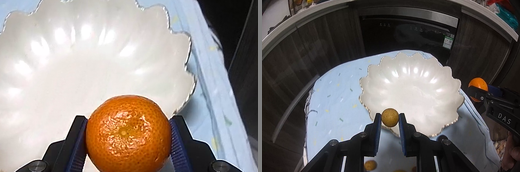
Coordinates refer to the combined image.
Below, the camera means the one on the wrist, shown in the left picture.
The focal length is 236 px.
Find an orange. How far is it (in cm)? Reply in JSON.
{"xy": [128, 138], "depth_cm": 9.2}
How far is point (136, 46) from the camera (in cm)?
31.0
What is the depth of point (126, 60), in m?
0.314
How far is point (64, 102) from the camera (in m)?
0.284
